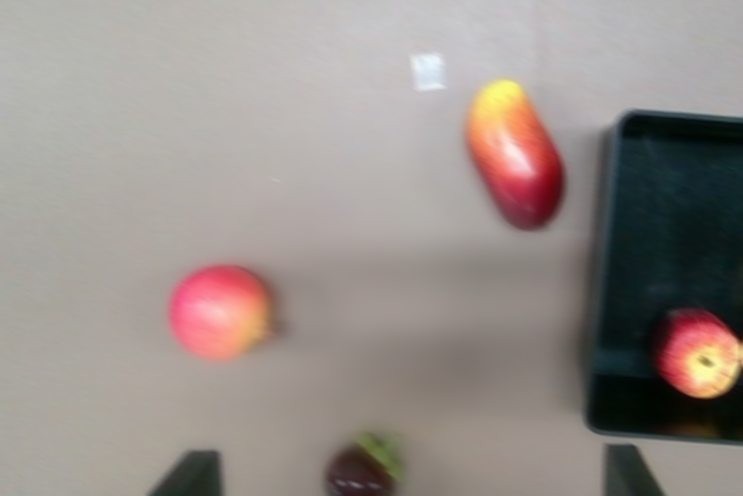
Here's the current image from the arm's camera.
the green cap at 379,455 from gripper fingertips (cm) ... 42.8
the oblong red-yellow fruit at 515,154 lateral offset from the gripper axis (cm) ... 5.4 right
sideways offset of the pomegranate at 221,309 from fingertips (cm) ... 17.9 left
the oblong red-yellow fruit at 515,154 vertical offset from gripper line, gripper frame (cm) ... 8.1 up
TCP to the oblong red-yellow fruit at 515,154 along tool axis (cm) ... 34.8
